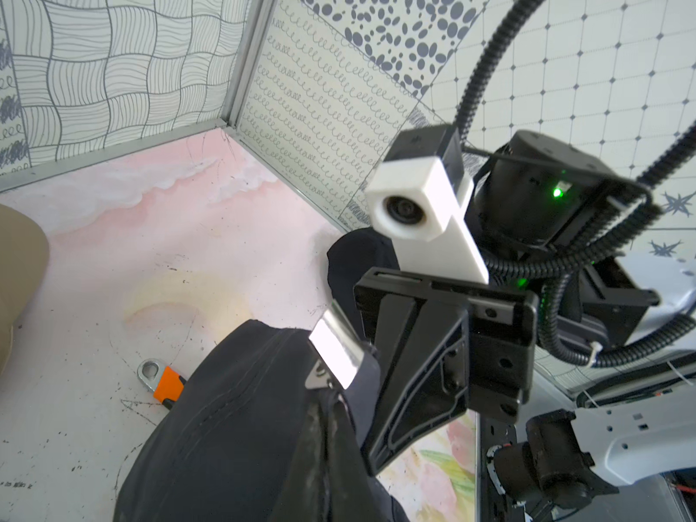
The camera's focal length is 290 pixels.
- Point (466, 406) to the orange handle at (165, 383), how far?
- Just about 281 mm.
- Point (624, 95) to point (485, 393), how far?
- Just about 515 mm.
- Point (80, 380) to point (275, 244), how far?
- Just about 302 mm.
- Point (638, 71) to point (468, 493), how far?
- Just about 598 mm.
